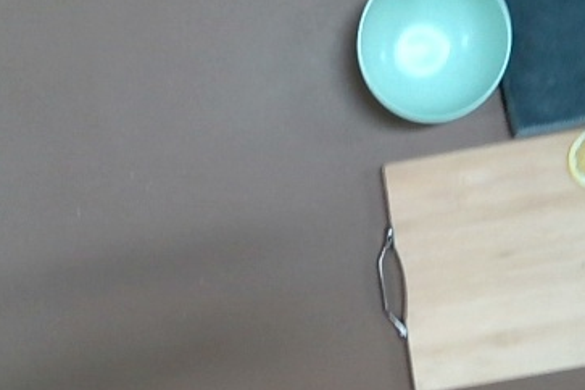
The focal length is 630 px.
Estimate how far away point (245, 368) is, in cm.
64.0
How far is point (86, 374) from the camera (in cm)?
63.8
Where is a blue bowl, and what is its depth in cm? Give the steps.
Pixel: (434, 31)
Endpoints: (358, 40), (511, 40)
Span in pixels = 511 − 358 = 153 px
Real span ≈ 13.3 cm
Depth = focal length × real span ÷ span in pixels = 630 × 13.3 ÷ 153 = 54.8 cm
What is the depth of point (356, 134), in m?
0.600
